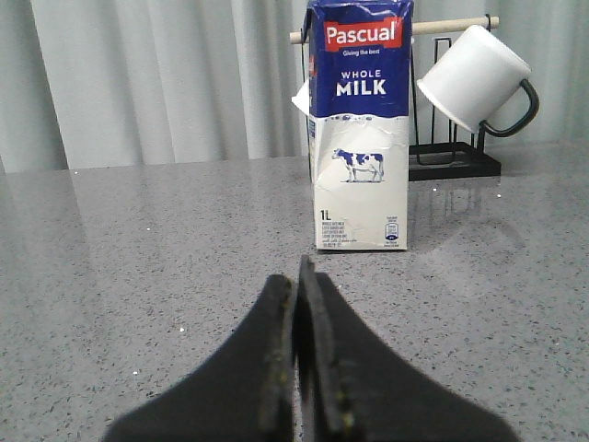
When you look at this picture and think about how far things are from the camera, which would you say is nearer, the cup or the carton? That would be the carton.
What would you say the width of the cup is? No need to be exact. Around 115 mm, I'd say.
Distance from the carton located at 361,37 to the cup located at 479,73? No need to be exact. Just about 218 mm.
